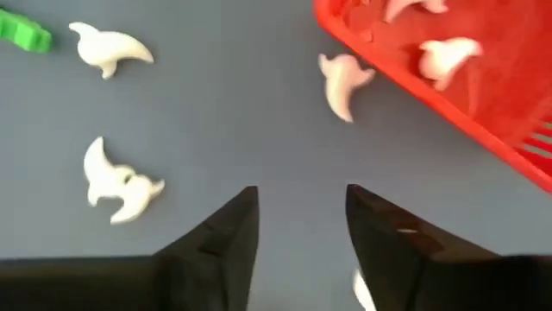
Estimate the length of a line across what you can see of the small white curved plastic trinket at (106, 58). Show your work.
Actual size ≈ 2.4 cm
Opposite edges: (102, 77), (114, 32)
Size in the image = √((114 - 102)² + (77 - 32)²) = 47 px
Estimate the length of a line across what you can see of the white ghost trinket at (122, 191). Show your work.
Actual size ≈ 4.0 cm
Opposite edges: (84, 164), (145, 207)
Size in the image = √((145 - 84)² + (207 - 164)²) = 75 px
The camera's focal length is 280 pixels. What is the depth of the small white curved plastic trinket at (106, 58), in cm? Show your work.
Distance = focal length × actual size / size in the image = 280 × 2.4 / 47 = 14.3 cm
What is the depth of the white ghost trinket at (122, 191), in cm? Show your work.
Distance = focal length × actual size / size in the image = 280 × 4.0 / 75 = 14.9 cm
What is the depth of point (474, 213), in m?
0.175
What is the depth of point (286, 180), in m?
0.164
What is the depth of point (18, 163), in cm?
15.7
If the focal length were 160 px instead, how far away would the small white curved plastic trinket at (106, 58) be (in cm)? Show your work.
Distance = focal length × actual size / size in the image = 160 × 2.4 / 47 = 8.2 cm
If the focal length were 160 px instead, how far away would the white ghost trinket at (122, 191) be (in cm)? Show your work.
Distance = focal length × actual size / size in the image = 160 × 4.0 / 75 = 8.5 cm
